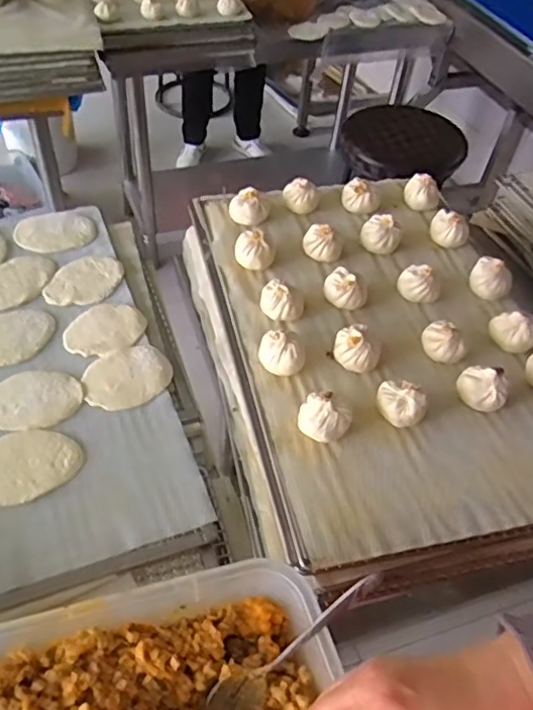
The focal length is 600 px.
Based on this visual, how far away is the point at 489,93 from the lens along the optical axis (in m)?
2.100

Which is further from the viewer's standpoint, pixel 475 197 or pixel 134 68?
pixel 475 197

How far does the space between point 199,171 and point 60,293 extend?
5.446 ft

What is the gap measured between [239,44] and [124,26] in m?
0.295

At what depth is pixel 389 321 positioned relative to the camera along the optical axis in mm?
825

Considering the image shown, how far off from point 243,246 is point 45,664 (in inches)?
22.05

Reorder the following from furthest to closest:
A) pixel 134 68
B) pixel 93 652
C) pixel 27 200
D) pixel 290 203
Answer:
pixel 27 200 > pixel 134 68 > pixel 290 203 > pixel 93 652

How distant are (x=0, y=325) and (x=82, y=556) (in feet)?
1.172

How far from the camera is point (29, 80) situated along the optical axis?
130.1cm

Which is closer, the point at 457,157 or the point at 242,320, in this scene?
the point at 242,320

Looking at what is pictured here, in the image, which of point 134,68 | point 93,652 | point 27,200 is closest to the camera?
point 93,652

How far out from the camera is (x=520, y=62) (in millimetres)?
1545

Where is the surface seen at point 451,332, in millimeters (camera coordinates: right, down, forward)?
(224, -27, 745)

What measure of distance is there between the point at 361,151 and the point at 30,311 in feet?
3.346

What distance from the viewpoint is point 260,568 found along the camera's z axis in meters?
0.499

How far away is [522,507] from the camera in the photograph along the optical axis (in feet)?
2.116

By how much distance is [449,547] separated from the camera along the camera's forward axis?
0.623 meters

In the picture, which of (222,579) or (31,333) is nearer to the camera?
(222,579)

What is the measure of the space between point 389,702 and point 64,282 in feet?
2.302

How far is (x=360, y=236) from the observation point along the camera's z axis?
887mm

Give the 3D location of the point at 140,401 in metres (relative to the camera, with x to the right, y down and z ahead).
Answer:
(-0.155, 0.057, 0.733)

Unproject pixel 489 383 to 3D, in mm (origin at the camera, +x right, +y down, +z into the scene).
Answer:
(252, 32, 698)

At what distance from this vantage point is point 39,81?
1305 mm
